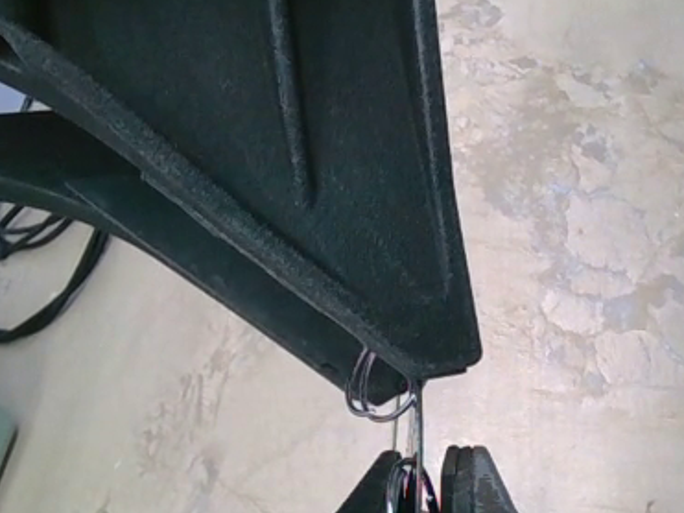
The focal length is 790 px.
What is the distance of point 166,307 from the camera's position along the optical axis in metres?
0.624

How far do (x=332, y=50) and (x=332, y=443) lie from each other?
1.213ft

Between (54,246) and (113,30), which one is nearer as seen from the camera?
(113,30)

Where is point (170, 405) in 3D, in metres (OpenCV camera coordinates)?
(-0.115, 0.102, 0.561)

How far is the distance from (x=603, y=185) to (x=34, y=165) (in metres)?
0.380

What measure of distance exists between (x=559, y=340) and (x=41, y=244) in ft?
1.672

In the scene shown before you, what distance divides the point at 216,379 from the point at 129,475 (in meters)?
0.083

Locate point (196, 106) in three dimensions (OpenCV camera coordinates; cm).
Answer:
(-2.2, -2.3, 13.0)

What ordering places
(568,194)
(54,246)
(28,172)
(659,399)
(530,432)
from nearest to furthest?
(28,172), (659,399), (530,432), (568,194), (54,246)

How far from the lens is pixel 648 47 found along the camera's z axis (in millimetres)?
532

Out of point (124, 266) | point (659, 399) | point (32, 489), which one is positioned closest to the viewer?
point (659, 399)

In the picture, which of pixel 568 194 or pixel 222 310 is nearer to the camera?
pixel 568 194

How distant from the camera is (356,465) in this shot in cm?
45.5

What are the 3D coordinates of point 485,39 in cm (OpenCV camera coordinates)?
(11.3, -16.8, 62.5)

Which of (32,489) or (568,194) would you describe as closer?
(568,194)

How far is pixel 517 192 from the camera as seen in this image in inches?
20.28

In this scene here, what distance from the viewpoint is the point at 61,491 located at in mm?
565

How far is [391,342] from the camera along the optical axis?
0.127 m

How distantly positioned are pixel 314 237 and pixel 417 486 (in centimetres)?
4.2

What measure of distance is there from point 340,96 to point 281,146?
0.012m

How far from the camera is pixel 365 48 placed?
13.1 centimetres

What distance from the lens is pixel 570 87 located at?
21.54 inches

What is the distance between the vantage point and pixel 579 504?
1.223 ft
